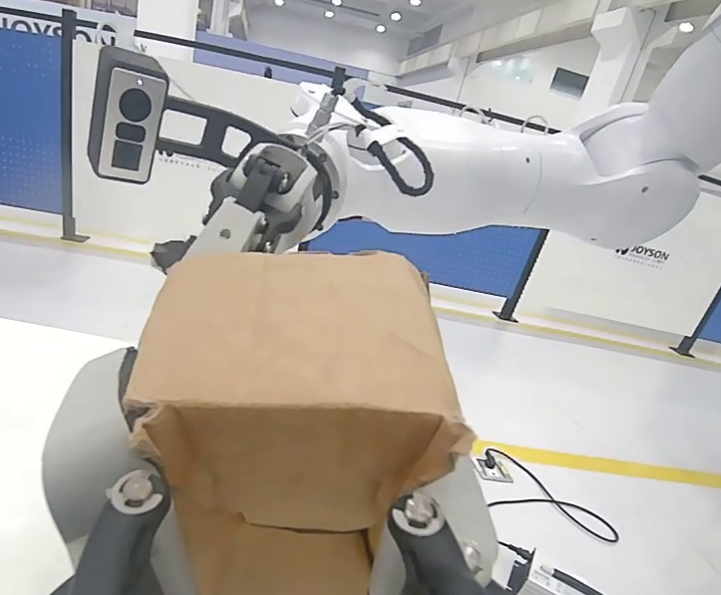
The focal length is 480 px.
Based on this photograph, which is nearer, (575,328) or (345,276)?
(345,276)

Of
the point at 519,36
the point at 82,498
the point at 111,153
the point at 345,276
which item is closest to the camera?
the point at 82,498

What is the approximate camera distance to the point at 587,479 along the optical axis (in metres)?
1.751

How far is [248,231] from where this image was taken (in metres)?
0.236

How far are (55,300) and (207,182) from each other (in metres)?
1.156

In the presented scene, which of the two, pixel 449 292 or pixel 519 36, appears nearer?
pixel 449 292

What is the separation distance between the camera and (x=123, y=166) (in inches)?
11.45

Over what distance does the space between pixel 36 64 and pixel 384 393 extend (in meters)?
3.135

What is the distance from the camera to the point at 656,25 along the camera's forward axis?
511.9 centimetres

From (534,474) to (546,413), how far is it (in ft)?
1.835

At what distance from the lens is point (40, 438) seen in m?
0.355

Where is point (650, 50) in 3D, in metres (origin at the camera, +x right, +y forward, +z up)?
(2.592, 5.048, 2.198)

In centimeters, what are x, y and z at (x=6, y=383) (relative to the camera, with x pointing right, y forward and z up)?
(-34.3, 40.9, -7.6)

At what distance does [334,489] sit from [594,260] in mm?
3709

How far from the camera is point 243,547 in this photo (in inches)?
4.38

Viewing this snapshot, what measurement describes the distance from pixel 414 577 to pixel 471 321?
3.176 m

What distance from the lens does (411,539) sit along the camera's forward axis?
8.4 centimetres

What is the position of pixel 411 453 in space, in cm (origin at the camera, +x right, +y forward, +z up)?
(1.1, 10.1, -3.3)

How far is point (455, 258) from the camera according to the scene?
10.718 ft

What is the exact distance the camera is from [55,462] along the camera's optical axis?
0.267 feet

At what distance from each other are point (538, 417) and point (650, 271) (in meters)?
1.957

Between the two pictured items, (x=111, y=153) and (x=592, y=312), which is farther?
(x=592, y=312)

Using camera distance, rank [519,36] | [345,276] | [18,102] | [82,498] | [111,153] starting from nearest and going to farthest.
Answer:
1. [82,498]
2. [345,276]
3. [111,153]
4. [18,102]
5. [519,36]
